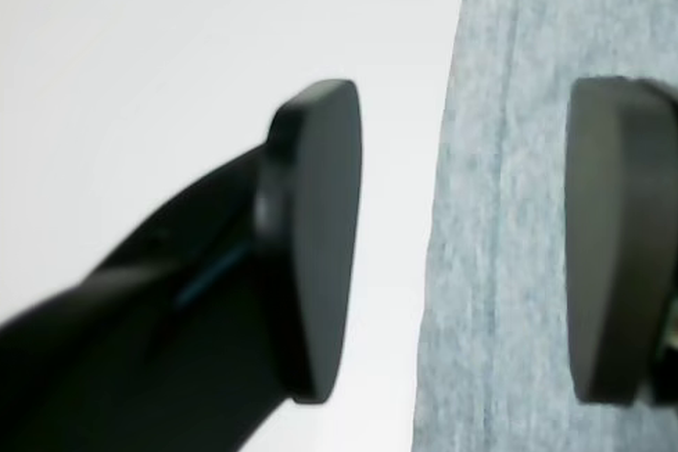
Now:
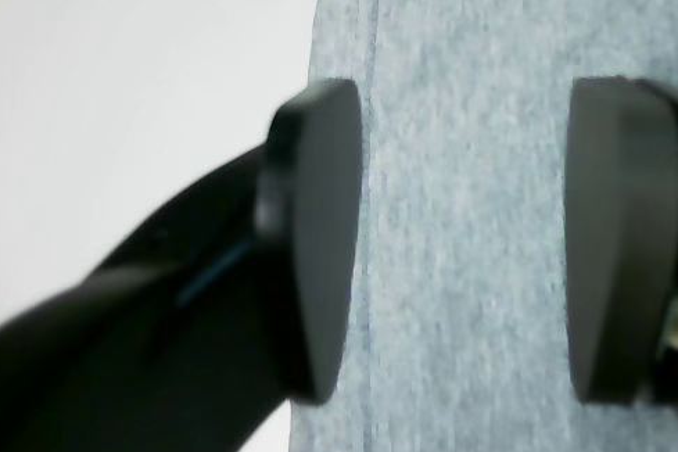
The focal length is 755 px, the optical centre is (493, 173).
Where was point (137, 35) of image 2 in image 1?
[297, 40]
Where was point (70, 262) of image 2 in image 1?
hidden
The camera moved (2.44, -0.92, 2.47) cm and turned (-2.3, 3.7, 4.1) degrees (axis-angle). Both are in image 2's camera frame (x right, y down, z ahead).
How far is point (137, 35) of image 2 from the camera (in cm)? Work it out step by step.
Match in image 1: (297, 40)
Lens distortion: small
Without the rotation = (297, 40) rotated by (2.3, -3.7, -4.1) degrees = (232, 22)
Shift in x = 232 − 137 = 95 px
Pixels from centre = 232 − 493 = -261 px
Depth = (focal length × move right − pixels from centre × move ahead) / shift = (755 × 2.44 − (-261) × 2.47) / 95 = (1842.2 − (-644.67)) / 95 = 2486.87 / 95 = 26.2 cm
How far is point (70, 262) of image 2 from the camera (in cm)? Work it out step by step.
Match in image 1: hidden, so can't triangulate
Depth by eye ≈ 24.5 cm
